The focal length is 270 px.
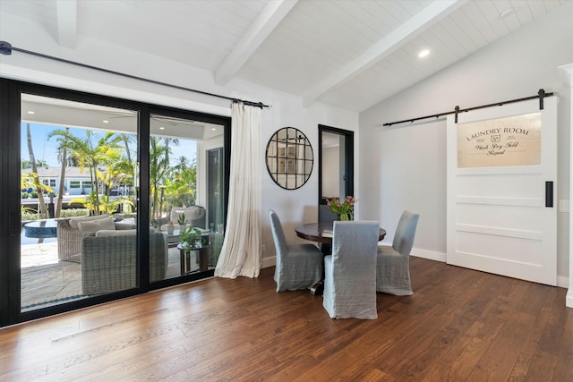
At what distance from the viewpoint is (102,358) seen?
1864 mm

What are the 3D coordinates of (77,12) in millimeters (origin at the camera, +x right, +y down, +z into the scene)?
(-1778, -1515, 2266)

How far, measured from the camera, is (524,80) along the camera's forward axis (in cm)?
346

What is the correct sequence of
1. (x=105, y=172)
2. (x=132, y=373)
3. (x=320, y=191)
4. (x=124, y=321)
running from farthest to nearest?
(x=320, y=191), (x=105, y=172), (x=124, y=321), (x=132, y=373)

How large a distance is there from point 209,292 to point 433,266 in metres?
3.22

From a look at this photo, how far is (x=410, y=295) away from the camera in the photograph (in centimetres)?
291

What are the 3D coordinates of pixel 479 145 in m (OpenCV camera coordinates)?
(2.72, -0.64, 3.75)

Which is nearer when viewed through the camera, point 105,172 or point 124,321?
point 124,321

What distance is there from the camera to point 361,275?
2420mm

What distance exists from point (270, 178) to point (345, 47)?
1.97m

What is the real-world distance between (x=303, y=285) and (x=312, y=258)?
0.33 m

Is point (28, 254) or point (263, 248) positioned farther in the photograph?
point (263, 248)

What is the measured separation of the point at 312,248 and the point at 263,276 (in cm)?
81

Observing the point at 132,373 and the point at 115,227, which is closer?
the point at 132,373

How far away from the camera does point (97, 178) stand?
272cm

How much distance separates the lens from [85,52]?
2.50 meters

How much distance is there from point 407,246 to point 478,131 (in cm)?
215

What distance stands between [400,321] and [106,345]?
7.83 feet

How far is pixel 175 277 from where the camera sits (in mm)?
3217

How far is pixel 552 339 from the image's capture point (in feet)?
6.81

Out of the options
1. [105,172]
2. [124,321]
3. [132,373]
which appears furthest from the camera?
[105,172]

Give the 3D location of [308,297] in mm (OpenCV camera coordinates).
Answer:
(236, 1145, 2863)

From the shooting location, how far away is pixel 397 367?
1771mm
